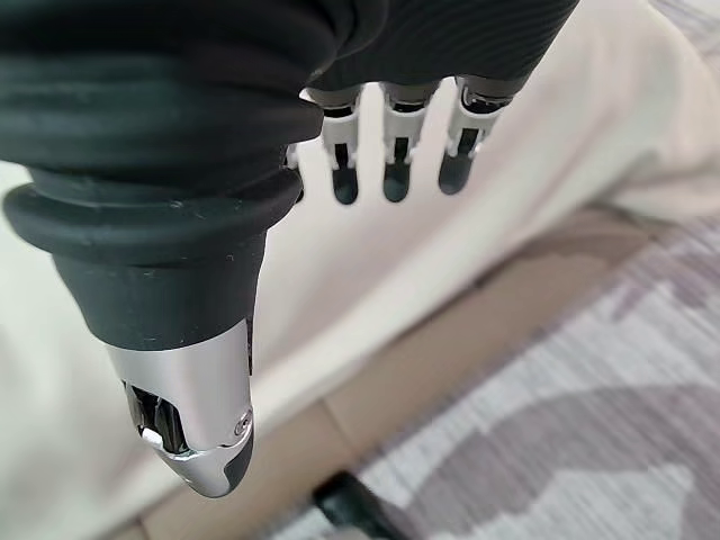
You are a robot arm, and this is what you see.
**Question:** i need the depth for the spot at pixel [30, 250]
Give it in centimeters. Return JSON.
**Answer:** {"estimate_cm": 23.0}

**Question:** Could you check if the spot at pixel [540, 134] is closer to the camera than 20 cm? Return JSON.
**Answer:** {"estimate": false}

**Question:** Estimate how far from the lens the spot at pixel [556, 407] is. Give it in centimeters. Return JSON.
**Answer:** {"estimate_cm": 54.0}

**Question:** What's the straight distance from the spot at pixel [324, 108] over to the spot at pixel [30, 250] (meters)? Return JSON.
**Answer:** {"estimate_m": 0.230}

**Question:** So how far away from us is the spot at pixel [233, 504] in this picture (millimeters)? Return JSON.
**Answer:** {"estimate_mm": 330}

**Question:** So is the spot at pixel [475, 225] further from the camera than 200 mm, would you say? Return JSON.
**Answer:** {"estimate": true}

